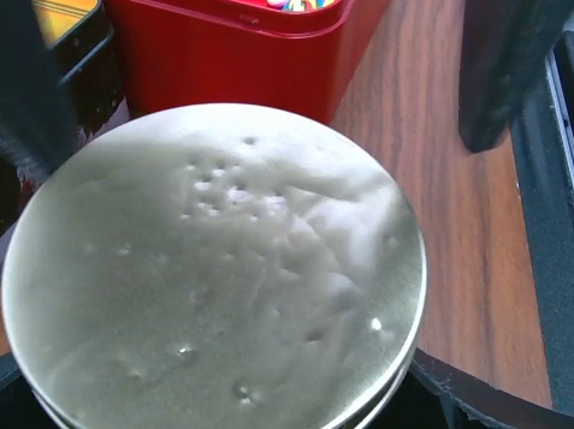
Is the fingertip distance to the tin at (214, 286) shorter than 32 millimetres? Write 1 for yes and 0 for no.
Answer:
0
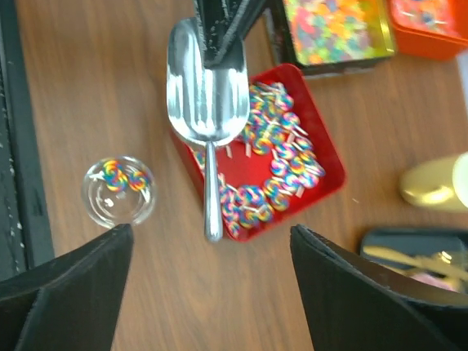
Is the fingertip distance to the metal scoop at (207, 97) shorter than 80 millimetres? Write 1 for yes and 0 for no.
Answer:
0
